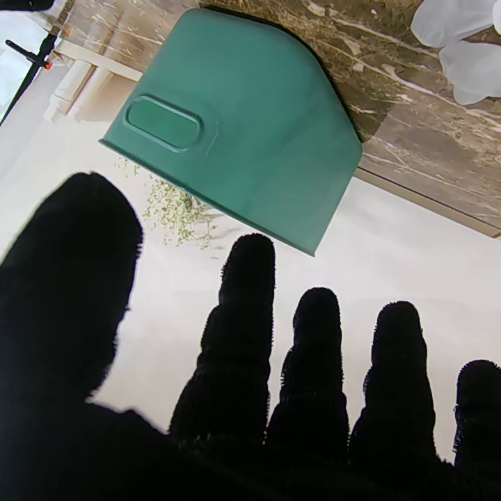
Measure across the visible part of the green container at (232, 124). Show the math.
Actual size ≈ 14.3 cm
Opposite edges: (205, 201), (297, 40)
Apparent size = √((297 - 205)² + (201 - 40)²) = 185 px
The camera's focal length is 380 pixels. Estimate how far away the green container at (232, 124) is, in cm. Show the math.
Depth = focal length · actual size / apparent size = 380 · 14.3 / 185 = 29.4 cm
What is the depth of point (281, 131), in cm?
30.3
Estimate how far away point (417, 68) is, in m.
0.25
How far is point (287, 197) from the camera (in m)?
0.35
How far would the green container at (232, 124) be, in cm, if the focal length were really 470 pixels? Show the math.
Depth = focal length · actual size / apparent size = 470 · 14.3 / 185 = 36.3 cm
